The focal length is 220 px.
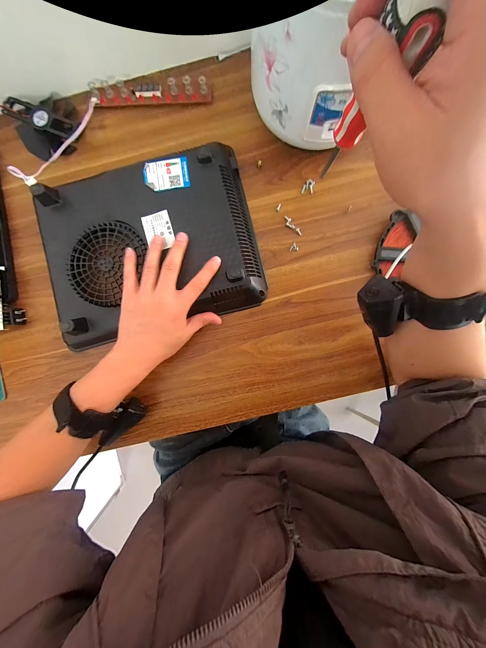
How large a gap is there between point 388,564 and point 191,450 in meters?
0.352

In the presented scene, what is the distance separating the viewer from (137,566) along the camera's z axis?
0.174 metres

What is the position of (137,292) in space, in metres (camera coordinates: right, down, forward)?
(-0.139, -0.041, 0.294)

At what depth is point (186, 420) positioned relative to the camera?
354mm

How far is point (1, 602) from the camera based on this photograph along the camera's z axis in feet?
0.524

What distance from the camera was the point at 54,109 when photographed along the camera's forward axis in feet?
1.208

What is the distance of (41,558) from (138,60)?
2.924 ft

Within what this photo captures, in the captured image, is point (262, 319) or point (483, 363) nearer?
point (483, 363)

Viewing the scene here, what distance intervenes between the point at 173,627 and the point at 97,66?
0.907 meters

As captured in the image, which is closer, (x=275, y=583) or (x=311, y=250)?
(x=275, y=583)

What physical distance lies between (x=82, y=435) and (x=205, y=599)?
0.213 m

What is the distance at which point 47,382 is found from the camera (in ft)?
1.208

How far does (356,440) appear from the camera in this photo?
0.805ft

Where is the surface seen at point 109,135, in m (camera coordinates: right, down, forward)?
(-0.229, -0.324, 0.382)

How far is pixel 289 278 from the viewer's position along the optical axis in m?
0.357

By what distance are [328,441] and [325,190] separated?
0.381 metres

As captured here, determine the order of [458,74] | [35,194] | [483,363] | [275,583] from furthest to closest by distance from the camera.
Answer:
1. [35,194]
2. [483,363]
3. [275,583]
4. [458,74]

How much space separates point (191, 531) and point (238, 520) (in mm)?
48

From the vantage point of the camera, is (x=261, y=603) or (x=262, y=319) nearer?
(x=261, y=603)

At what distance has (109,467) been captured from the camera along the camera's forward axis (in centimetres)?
103.0

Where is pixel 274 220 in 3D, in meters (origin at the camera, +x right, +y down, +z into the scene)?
(0.051, -0.169, 0.362)

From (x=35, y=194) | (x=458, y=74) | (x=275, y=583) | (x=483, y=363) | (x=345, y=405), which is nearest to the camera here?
(x=458, y=74)

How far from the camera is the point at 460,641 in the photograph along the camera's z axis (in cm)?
11.8
